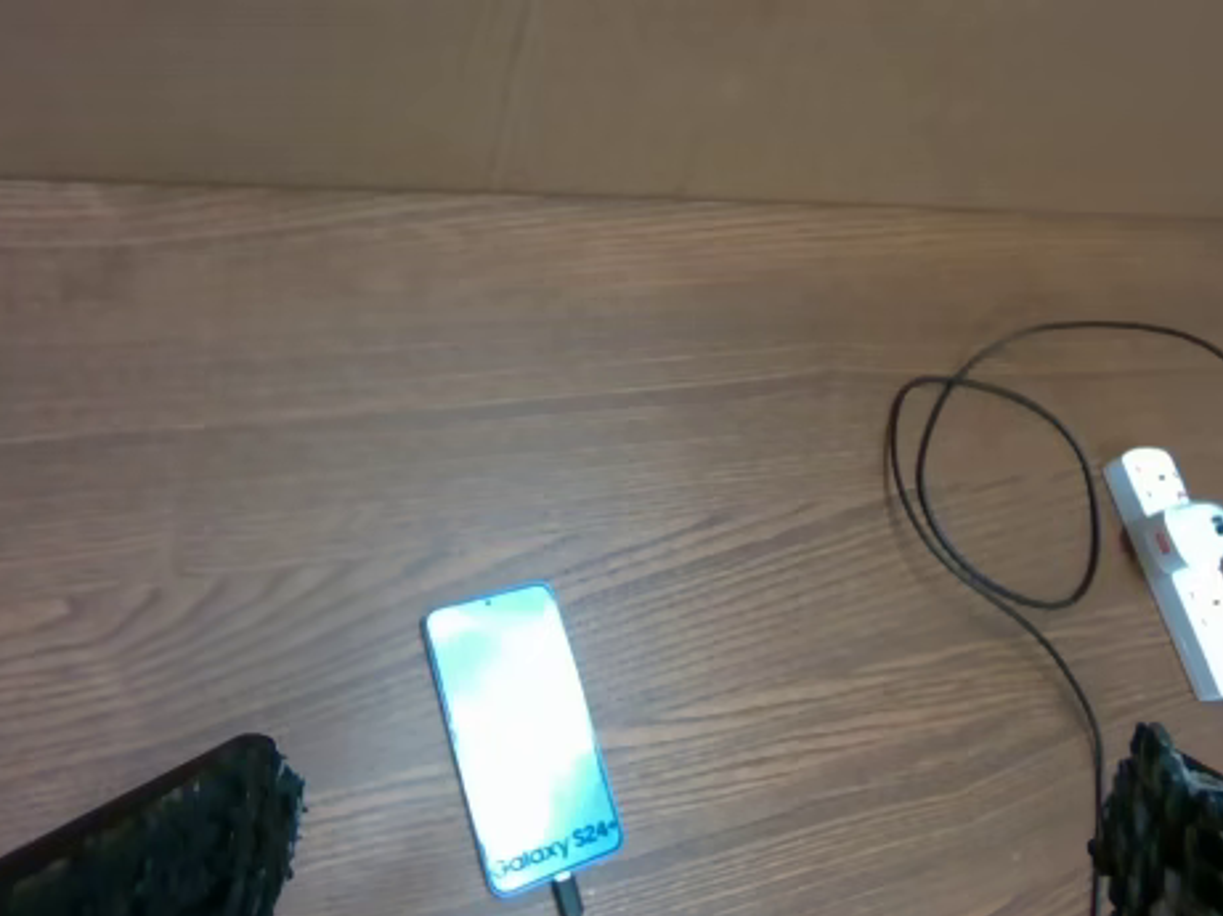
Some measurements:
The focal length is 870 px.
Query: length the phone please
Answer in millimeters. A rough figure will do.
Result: It comes to about 155 mm.
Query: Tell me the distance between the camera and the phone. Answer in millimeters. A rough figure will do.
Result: Estimated at 481 mm.
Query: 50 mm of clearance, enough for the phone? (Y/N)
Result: N
